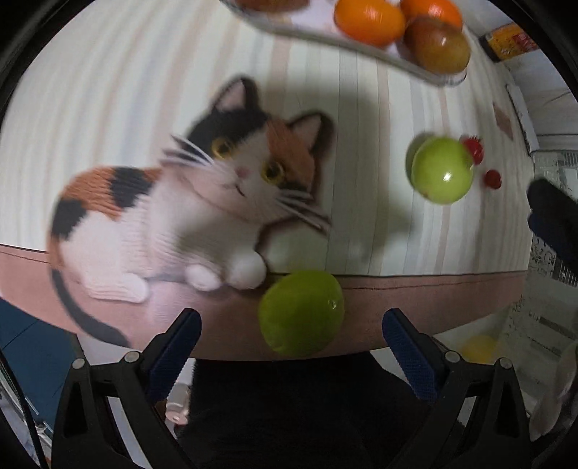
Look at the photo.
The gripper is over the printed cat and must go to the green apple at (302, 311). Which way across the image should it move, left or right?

right

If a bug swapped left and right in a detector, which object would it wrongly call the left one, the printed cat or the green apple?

the green apple

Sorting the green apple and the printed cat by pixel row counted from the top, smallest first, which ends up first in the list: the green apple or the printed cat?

the printed cat

